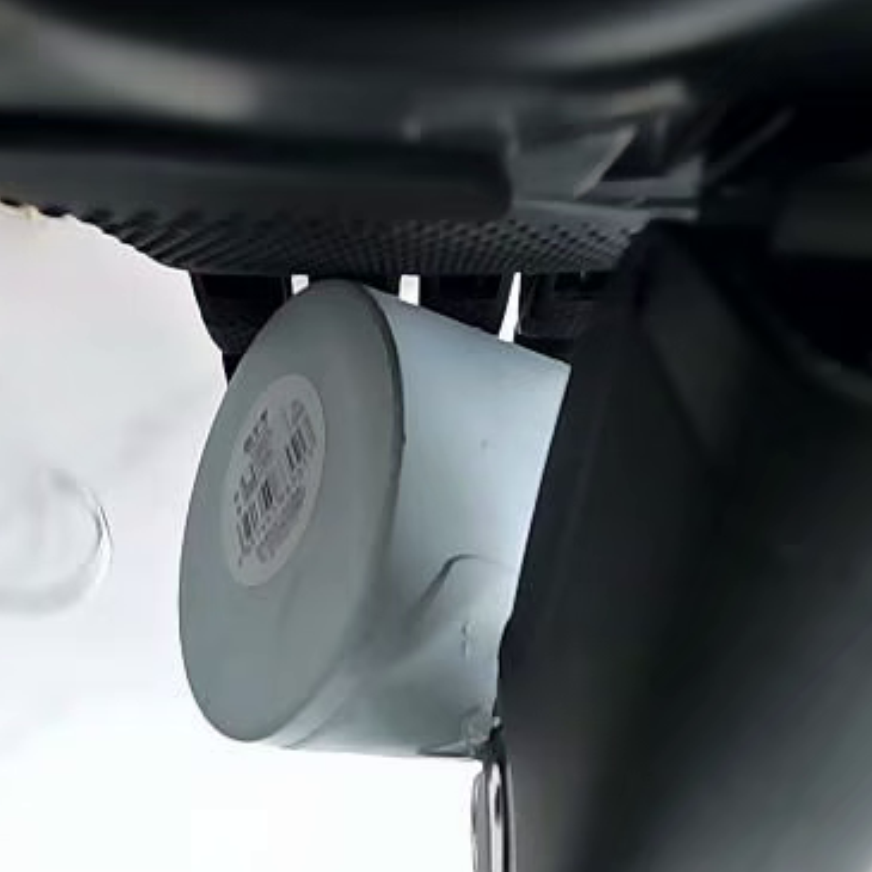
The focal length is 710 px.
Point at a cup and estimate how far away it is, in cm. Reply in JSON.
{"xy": [369, 529], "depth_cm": 8.8}
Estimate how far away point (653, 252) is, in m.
0.056
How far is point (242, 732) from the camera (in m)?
0.103
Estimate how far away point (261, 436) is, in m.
0.118
